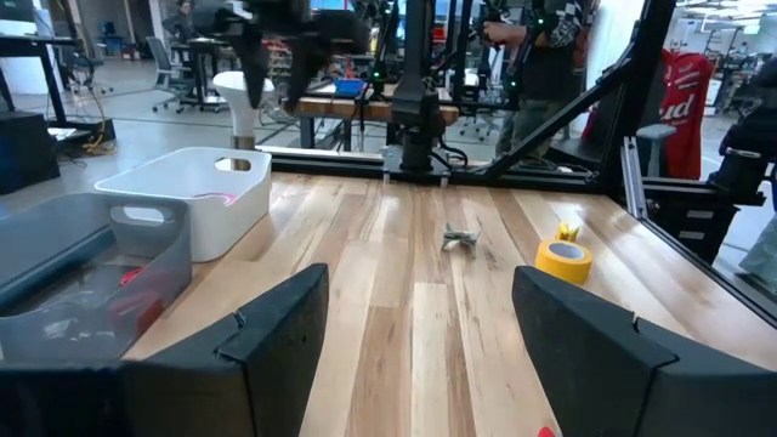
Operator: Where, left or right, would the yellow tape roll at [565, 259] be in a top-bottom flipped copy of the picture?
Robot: Right.
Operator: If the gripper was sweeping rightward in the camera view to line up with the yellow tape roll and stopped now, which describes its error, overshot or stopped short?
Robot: Stopped short.
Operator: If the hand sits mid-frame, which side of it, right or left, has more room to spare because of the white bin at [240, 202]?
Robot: Right.
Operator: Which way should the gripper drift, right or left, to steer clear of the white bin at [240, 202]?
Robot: Right.
